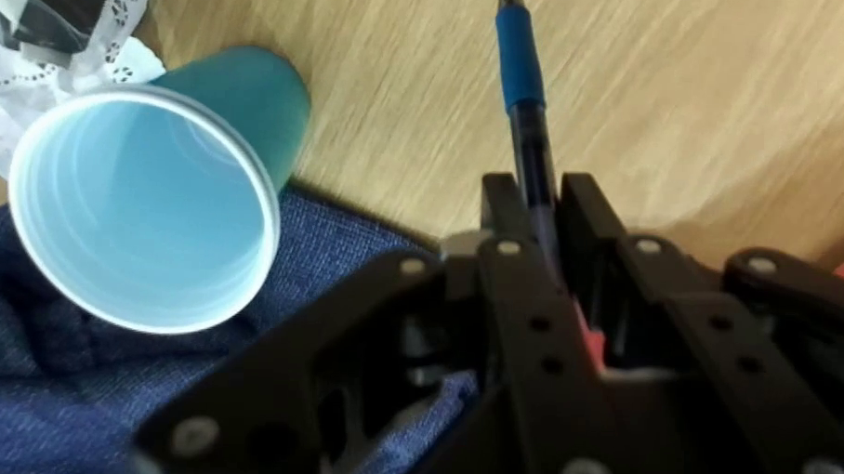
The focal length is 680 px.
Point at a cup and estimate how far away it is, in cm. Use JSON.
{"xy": [152, 164], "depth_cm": 30.0}
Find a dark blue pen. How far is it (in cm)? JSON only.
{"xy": [516, 38], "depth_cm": 19.8}
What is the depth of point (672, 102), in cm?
34.4
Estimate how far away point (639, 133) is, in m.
0.35
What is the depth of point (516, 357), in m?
0.09
